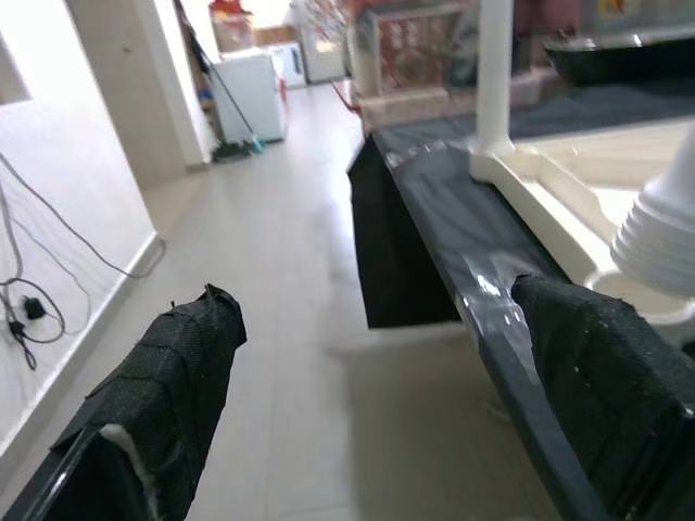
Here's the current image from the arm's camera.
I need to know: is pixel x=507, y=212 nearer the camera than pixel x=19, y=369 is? Yep
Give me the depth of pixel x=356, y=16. 114.0 cm
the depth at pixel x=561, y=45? 96.7 cm
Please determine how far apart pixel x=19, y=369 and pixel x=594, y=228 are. 140.4 cm
